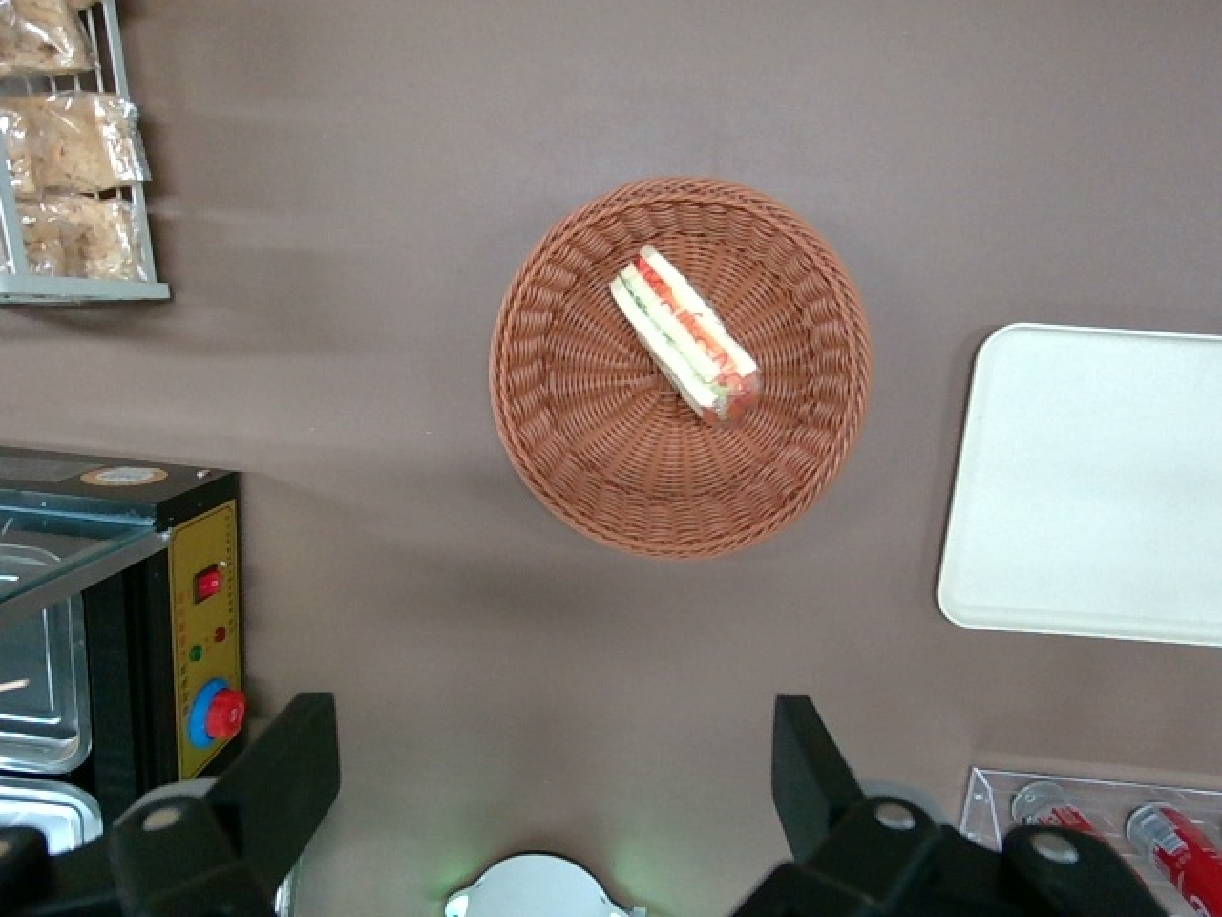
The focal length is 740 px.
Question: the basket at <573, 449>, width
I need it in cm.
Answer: 29.2

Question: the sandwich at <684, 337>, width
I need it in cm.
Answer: 5.2

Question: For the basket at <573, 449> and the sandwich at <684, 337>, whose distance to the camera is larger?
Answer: basket

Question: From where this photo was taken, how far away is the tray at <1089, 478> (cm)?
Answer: 62.5

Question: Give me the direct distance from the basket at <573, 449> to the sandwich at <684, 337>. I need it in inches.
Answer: 6.1

